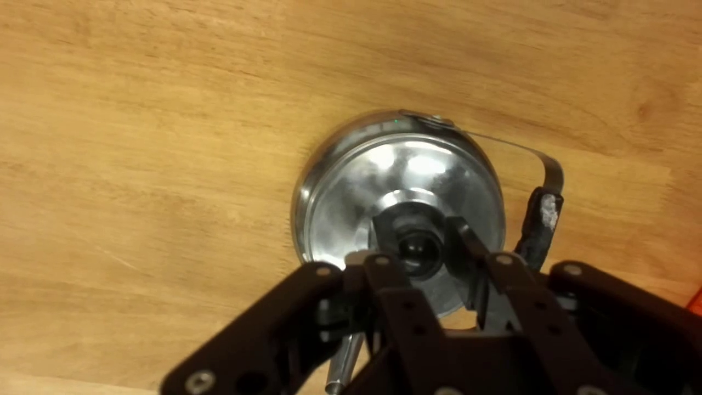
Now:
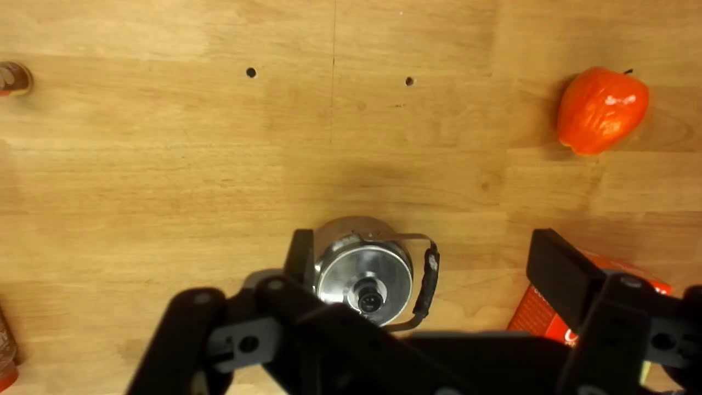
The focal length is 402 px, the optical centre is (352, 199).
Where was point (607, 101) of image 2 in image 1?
out of view
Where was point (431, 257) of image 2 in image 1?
[548, 199]
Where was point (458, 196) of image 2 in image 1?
[591, 120]
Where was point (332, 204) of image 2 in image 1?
[365, 87]
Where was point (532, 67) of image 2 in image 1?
out of view
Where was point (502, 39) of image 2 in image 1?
out of view
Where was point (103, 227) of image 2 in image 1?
out of view
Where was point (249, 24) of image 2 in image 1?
out of view
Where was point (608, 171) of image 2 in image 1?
out of view
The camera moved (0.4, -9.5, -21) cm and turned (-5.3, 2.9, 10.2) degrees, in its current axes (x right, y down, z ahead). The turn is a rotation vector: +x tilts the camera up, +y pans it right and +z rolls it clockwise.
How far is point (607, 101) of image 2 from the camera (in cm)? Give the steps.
In image 1: out of view, so can't triangulate
Depth: about 38.5 cm
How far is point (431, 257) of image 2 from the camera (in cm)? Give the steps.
In image 1: (548, 199)
Lens distortion: small
Corrected for the turn = (548, 199) rotated by (5.3, -2.9, -10.2) degrees = (519, 130)
Shift in y = 130 - 257 = -127 px
Pixels from centre = 130 - 199 = -69 px
Depth = (focal length * move down - pixels from centre * move ahead) / shift = (402 * (-9.5) - (-69) * (-21)) / (-127) = (-3819 - 1449) / (-127) = -5268 / (-127) = 41.5 cm
